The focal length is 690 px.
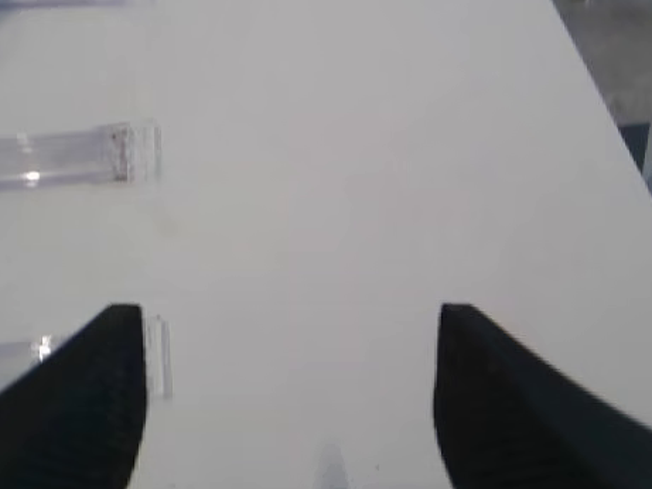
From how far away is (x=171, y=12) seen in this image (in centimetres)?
44.1

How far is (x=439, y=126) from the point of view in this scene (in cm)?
40.5

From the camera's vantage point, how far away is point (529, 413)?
0.277 feet

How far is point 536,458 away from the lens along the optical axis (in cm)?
8.1

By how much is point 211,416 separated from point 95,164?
0.156 metres

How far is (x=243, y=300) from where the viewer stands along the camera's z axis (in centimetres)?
33.8

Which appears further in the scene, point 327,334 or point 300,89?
point 300,89

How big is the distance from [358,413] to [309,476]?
0.035 meters

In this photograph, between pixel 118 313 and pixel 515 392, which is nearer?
pixel 515 392

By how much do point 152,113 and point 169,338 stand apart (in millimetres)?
143

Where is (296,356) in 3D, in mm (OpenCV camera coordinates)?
(-14, 52, 325)

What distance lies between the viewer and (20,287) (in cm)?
33.2

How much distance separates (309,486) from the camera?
29.6cm

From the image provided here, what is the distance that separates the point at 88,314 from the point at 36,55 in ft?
0.598

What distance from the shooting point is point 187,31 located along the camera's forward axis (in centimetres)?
43.3

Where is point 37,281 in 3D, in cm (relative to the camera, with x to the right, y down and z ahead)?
(-14.1, 1.8, 33.5)

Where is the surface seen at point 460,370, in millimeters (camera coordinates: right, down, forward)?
(21, 19, 109)

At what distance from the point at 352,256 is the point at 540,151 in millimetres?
131

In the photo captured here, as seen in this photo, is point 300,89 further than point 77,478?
Yes

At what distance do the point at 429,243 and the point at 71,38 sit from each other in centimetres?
25.6

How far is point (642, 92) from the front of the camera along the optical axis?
59.13 inches

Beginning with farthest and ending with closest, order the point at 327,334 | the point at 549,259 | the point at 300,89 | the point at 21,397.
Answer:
the point at 300,89
the point at 549,259
the point at 327,334
the point at 21,397

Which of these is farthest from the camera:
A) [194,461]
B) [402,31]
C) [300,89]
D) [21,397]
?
[402,31]
